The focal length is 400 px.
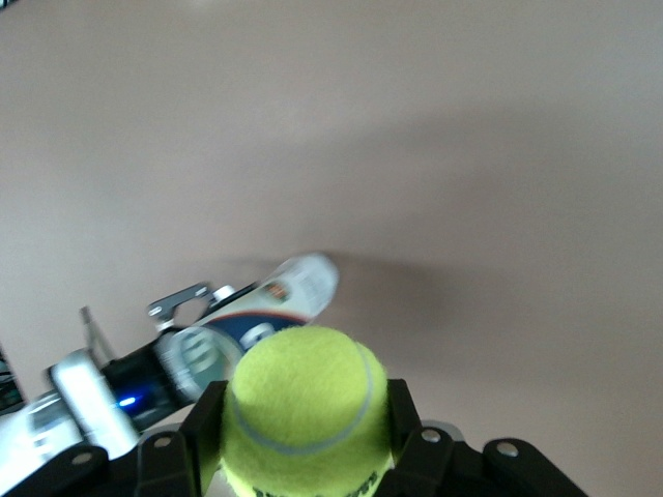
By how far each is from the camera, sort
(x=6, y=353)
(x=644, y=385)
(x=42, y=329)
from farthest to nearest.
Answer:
(x=6, y=353) → (x=42, y=329) → (x=644, y=385)

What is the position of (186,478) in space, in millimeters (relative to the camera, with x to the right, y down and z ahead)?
(-33, 52, 90)

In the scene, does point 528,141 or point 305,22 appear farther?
point 305,22

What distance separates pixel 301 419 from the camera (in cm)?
12.0

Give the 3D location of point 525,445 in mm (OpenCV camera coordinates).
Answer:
(51, 52, 105)

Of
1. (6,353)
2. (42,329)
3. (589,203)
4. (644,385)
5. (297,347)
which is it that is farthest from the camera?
(6,353)

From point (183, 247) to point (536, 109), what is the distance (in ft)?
1.683

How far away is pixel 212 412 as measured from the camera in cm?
13.2

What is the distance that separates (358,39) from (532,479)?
39.5 cm

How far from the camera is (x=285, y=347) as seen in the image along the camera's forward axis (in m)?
0.138

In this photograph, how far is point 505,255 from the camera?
390 millimetres

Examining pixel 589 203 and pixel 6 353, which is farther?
pixel 6 353

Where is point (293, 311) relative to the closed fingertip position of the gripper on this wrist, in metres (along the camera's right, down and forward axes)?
(-0.030, 0.001, 0.238)

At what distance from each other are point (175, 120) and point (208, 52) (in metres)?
0.111

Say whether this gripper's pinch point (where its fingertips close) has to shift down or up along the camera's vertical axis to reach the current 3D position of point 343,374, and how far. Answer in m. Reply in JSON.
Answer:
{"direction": "up", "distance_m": 0.019}

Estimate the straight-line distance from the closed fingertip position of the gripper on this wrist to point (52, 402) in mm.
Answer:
276

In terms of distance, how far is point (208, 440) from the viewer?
0.418ft

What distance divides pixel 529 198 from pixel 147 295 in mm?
641

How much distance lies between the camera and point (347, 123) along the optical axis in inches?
16.69

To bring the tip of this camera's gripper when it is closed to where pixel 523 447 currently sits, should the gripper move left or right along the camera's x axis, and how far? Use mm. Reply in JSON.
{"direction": "right", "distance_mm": 60}

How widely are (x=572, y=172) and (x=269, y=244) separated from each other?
354 millimetres

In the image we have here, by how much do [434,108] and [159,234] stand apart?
1.566 feet

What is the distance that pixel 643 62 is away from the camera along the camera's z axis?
293 mm

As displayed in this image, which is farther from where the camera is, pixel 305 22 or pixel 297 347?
pixel 305 22

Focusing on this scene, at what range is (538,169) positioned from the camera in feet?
1.151

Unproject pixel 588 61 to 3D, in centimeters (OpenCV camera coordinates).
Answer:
(19.8, -14.7, 30.9)

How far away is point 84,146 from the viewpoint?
0.668m
